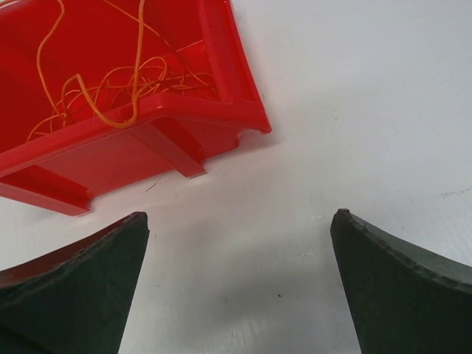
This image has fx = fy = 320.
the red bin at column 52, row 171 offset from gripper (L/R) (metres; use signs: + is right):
-0.107
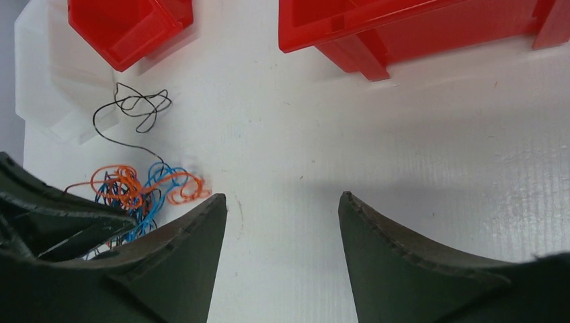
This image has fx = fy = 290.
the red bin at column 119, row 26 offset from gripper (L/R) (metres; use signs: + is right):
-0.202
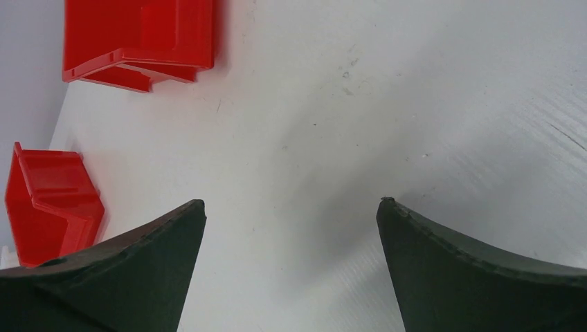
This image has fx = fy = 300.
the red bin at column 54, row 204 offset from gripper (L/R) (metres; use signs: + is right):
-0.315
